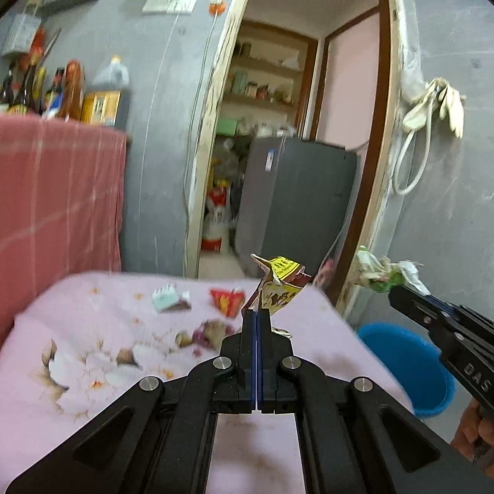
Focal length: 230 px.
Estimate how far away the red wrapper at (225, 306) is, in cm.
30.1
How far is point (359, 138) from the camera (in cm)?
116.2
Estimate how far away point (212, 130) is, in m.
0.621
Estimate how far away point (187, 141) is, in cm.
61.0
